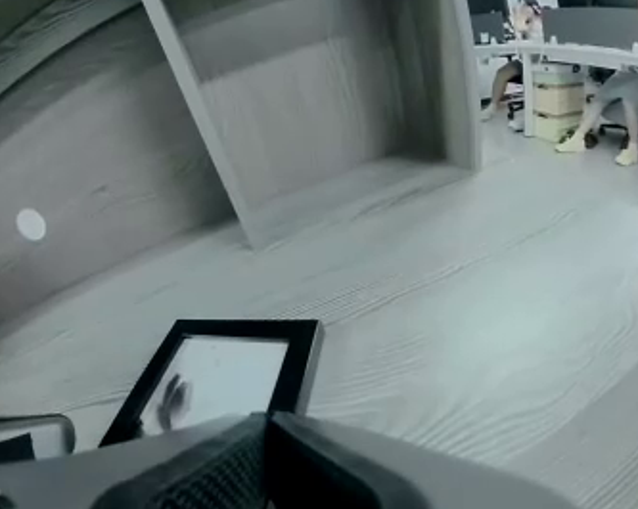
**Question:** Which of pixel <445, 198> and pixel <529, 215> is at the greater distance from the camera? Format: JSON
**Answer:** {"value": "pixel <445, 198>"}

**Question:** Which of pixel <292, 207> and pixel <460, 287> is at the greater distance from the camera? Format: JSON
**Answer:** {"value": "pixel <292, 207>"}

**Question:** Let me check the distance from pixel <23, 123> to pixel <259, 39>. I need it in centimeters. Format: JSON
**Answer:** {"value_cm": 31.0}

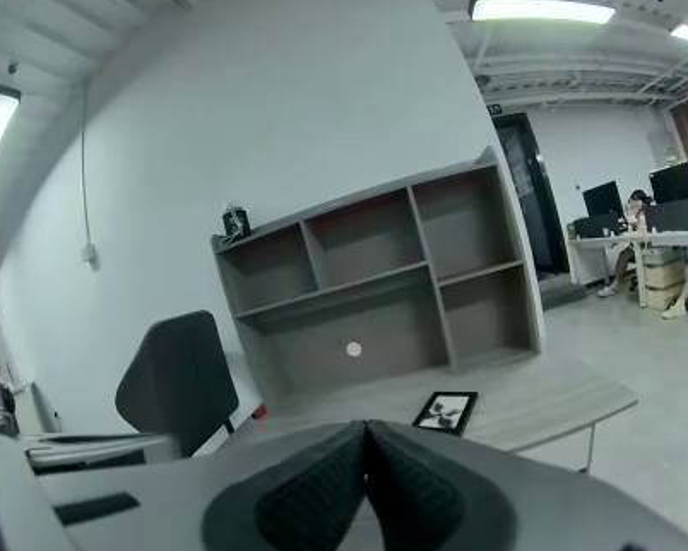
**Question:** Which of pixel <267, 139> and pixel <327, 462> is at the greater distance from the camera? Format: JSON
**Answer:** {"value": "pixel <267, 139>"}

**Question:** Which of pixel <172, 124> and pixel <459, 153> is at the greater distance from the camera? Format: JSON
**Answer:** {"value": "pixel <172, 124>"}

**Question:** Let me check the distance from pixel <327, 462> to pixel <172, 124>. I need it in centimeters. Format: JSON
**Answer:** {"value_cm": 138.9}

